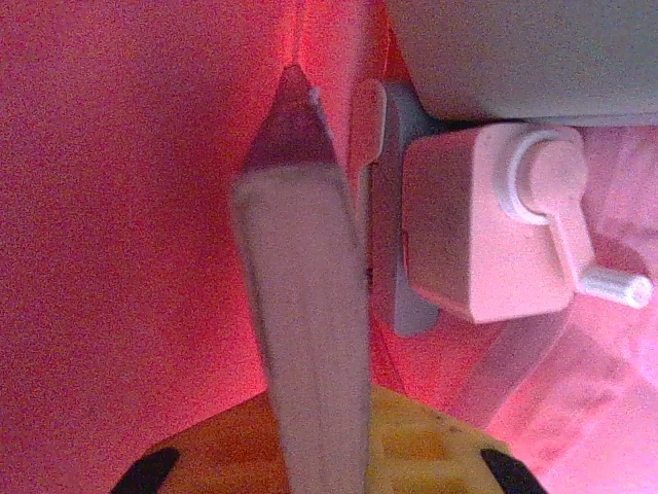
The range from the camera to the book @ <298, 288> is 4.5 cm.
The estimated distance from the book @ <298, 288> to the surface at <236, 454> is 3.9 cm.
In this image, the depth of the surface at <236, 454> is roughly 6.7 cm.
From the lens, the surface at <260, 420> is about 7.3 cm away.
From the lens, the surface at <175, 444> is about 6.5 cm away.
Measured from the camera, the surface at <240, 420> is 7.3 cm away.
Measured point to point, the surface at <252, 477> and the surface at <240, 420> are 1.6 cm apart.
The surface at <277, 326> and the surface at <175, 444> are 3.6 cm apart.
